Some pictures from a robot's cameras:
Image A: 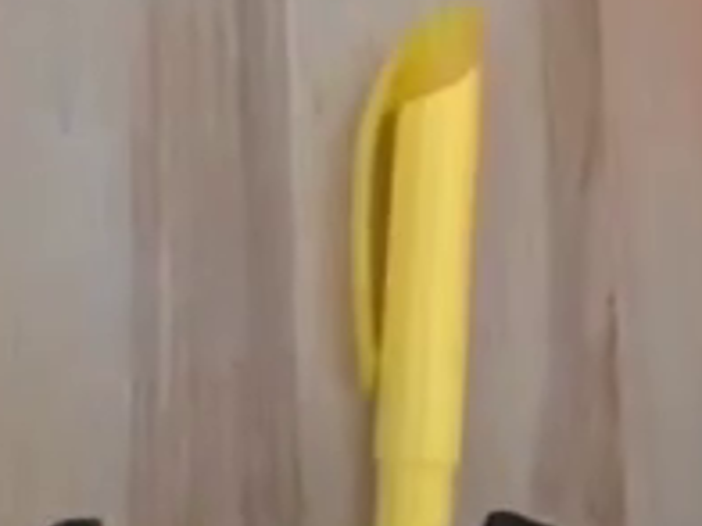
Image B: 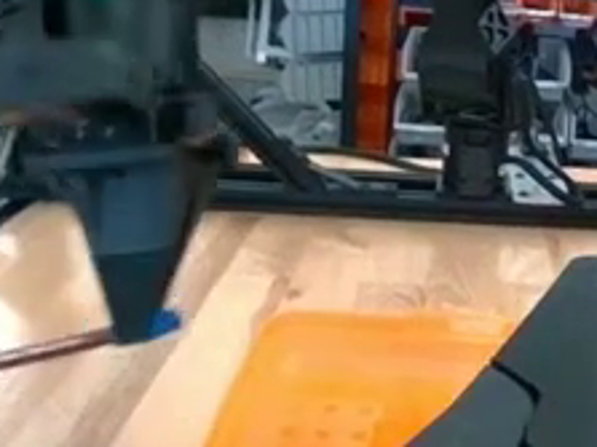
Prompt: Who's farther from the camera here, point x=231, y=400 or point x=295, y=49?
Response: point x=295, y=49

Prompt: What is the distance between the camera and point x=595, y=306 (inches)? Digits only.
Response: 3.3

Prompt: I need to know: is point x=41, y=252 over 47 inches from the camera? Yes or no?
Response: No

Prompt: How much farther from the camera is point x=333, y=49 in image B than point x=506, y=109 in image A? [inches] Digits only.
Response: 101.8

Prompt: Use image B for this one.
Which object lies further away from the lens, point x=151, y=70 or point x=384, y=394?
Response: point x=384, y=394

